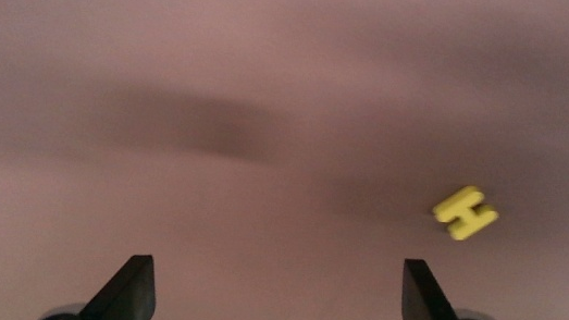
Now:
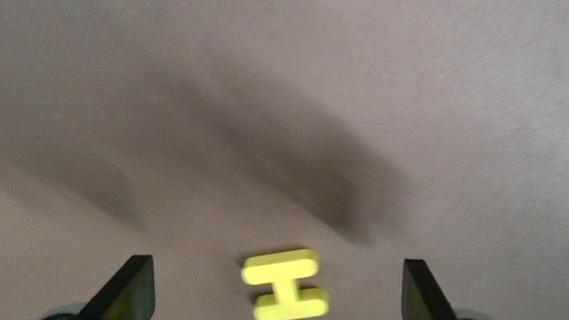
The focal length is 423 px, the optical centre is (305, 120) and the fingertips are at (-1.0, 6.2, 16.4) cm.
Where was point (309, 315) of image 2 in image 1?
[487, 223]
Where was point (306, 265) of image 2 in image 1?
[474, 195]
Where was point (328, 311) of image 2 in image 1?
[499, 217]
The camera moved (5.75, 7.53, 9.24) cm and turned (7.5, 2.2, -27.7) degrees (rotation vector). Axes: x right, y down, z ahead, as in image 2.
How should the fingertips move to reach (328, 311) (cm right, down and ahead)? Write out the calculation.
Match in image 1: (499, 217)
Lens distortion: small
Without the rotation = (499, 217) rotated by (-7.5, -2.2, 27.7) degrees = (407, 353)
Parallax in x = 407 - 328 = 79 px
Pixels from centre = 407 - 305 = 102 px
Depth = (focal length × move right - pixels from centre × move ahead) / parallax = (423 × 5.75 - 102 × 9.24) / 79 = (2432.25 - 942.48) / 79 = 1489.77 / 79 = 18.9 cm
Right of the camera = (x - centre x) × depth / focal length = (328 - 305) × 18.9 / 423 = 1.0 cm
Down from the camera = (y - centre y) × depth / focal length = (311 - 120) × 18.9 / 423 = 8.5 cm
From the fingertips = (right, down, depth) - fingertips = (1.0, 8.5, 18.9) - (-1.0, 6.2, 16.4) = (2.0, 2.3, 2.5) cm
Would closing now pinch that exact spot? no
